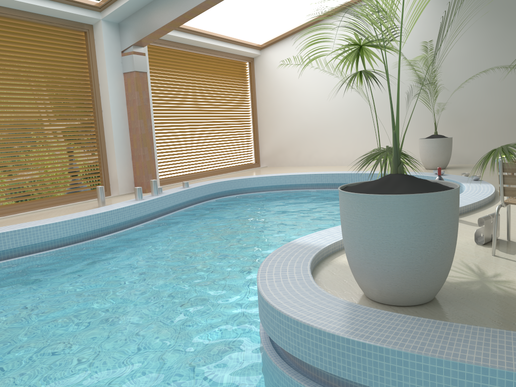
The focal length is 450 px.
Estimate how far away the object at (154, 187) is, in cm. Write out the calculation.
Edge pixels: (153, 179), (155, 195)
Actual size ≈ 26.6 cm
Size in pixels = √((155 − 153)² + (195 − 179)²) = 16 px
Distance = focal length × actual size ÷ size in pixels = 450 × 26.6 ÷ 16 = 748.1 cm
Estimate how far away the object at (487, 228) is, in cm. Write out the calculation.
Edge pixels: (487, 214), (487, 243)
Actual size ≈ 22.9 cm
Size in pixels = 243 − 214 = 29 px
Distance = focal length × actual size ÷ size in pixels = 450 × 22.9 ÷ 29 = 355.3 cm
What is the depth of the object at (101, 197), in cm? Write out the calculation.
Edge pixels: (100, 185), (101, 206)
Actual size ≈ 31.8 cm
Size in pixels = √((101 − 100)² + (206 − 185)²) = 21 px
Distance = focal length × actual size ÷ size in pixels = 450 × 31.8 ÷ 21 = 681.4 cm
